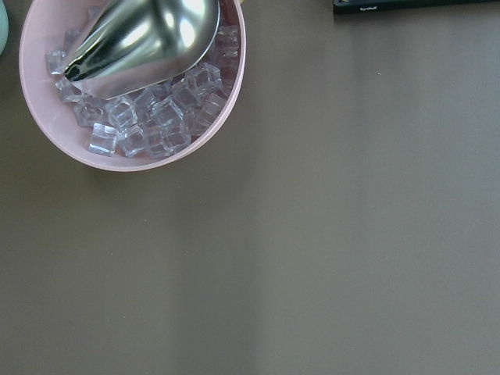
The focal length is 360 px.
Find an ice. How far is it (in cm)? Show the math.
Position in the image: (105, 136)
Edge pixels: (100, 154), (107, 126)
Apparent size = √((107 - 100)² + (154 - 126)²) = 29 px
Physical size ≈ 2.8 cm
Depth = focal length × physical size / apparent size = 360 × 2.8 / 29 = 34.8 cm
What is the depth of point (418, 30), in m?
0.355
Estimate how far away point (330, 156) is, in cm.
36.6
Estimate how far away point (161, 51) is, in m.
0.293
